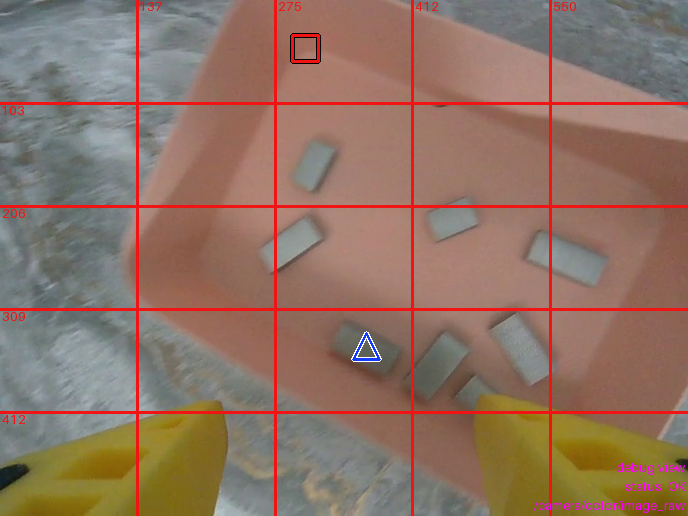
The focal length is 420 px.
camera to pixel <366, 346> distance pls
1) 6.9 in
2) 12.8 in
1
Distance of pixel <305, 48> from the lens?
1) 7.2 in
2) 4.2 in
1
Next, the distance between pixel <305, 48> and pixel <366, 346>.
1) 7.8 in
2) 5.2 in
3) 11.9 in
2
